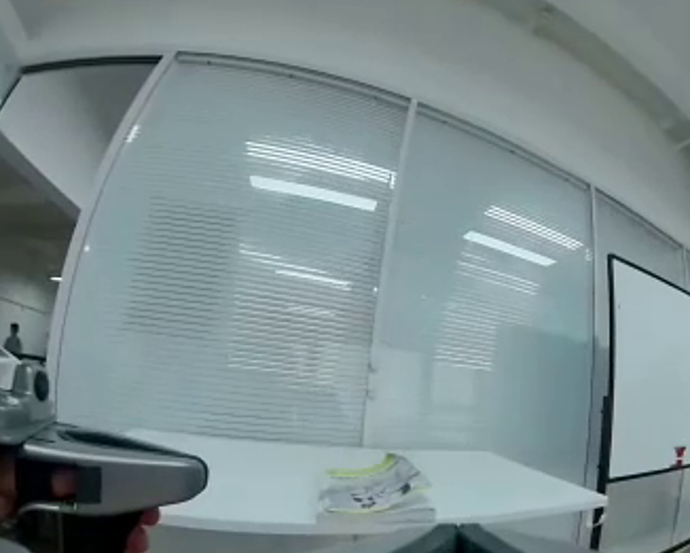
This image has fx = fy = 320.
From the camera's viewpoint, the farther of pixel 166,363 and the book at 375,486 is pixel 166,363.
The camera depth at pixel 506,443 is 99.3 centimetres.
Judging by eye, pixel 231,435 is 94.5 centimetres from the camera.
From where the picture was taken, pixel 261,329 is about 106.7 centimetres away.
In this image, the depth of pixel 193,265 is roughly 112.0 centimetres.
Going straight from pixel 231,435 to the book at 375,486 covers 62.3 centimetres.
Looking through the camera, pixel 322,248 is about 118.1 centimetres away.
